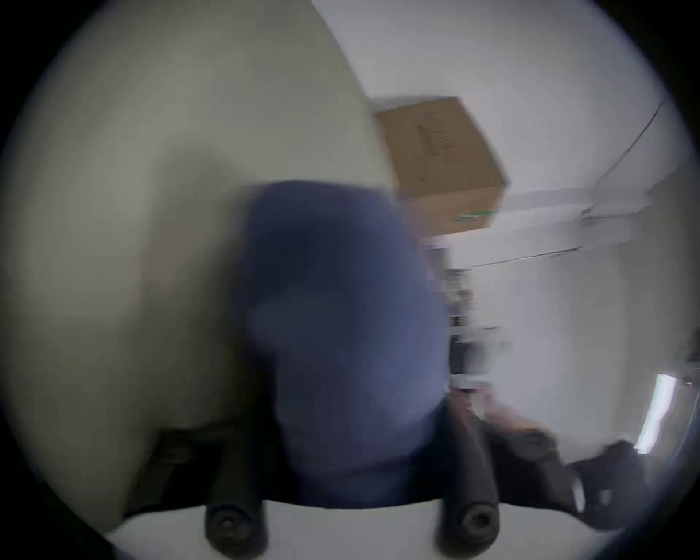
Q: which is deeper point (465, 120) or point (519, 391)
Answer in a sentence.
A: Point (519, 391) is the more distant one.
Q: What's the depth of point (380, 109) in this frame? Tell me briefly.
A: 88.1 cm from the camera.
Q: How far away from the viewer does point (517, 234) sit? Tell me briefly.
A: Around 244.5 cm.
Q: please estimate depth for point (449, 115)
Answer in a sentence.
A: I'd estimate 76.2 cm.
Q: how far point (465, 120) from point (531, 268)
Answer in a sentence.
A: They're about 271.8 cm apart.
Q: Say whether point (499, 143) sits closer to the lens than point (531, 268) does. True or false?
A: true
